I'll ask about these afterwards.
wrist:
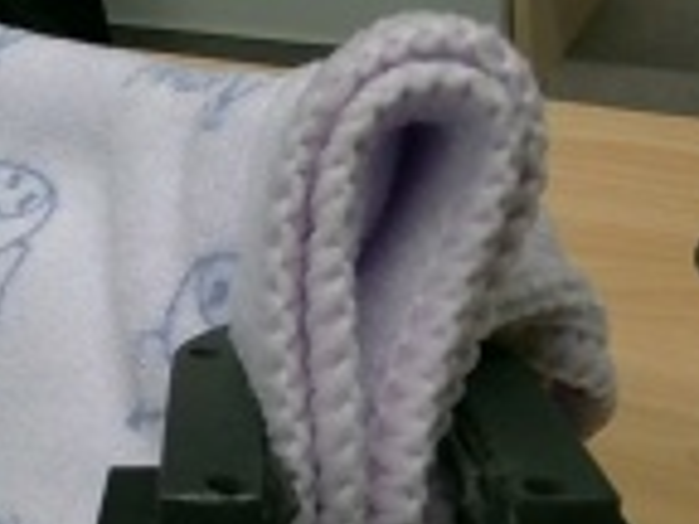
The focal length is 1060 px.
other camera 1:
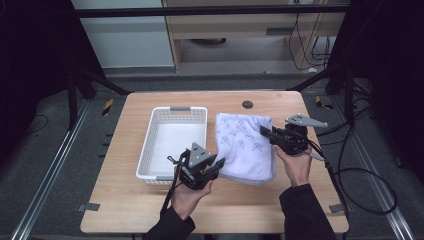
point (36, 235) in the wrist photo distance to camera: 13.4 cm
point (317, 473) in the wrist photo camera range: 8.8 cm
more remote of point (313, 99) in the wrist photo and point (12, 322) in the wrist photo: point (12, 322) in the wrist photo
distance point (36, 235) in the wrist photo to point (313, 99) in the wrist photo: 5.7 cm
